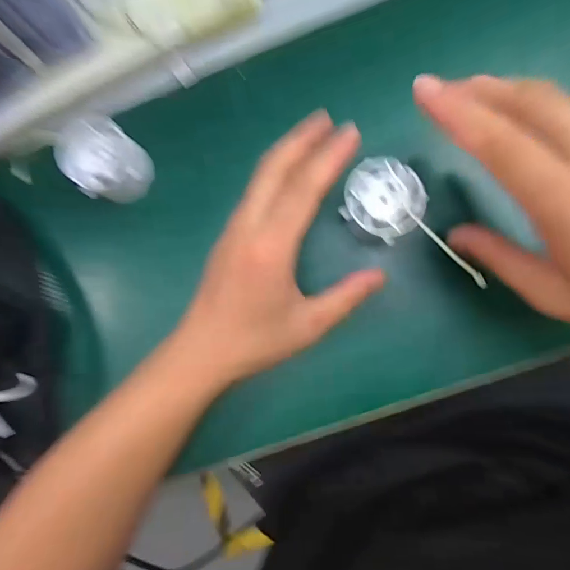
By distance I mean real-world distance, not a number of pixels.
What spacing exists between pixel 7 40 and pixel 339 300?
0.28m

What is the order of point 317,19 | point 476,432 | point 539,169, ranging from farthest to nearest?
point 476,432, point 317,19, point 539,169

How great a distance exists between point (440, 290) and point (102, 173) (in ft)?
0.90

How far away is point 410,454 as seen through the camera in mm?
366

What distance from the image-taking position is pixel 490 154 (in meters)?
0.17

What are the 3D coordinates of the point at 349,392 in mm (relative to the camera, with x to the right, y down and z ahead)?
(51, 85, 295)

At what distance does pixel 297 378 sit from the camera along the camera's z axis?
28.9 centimetres

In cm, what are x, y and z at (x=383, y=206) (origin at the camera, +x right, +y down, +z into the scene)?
(6.7, -5.3, 25.5)

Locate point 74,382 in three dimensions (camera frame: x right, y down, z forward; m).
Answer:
(-0.164, 0.076, 0.291)

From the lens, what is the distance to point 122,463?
0.770 feet

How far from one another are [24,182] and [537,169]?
0.34m

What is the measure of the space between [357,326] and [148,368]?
0.529ft

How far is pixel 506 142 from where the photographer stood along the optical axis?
0.16 meters

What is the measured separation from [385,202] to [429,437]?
0.27 meters

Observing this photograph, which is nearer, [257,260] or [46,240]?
[257,260]

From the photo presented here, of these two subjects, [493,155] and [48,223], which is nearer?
[493,155]

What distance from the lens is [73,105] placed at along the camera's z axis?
272 millimetres

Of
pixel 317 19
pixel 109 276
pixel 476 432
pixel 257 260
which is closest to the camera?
pixel 257 260

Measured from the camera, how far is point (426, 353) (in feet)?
0.99

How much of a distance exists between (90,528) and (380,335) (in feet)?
0.78

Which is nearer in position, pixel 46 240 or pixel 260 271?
pixel 260 271

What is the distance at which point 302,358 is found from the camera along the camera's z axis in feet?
0.95

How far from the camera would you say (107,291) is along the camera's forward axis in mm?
318
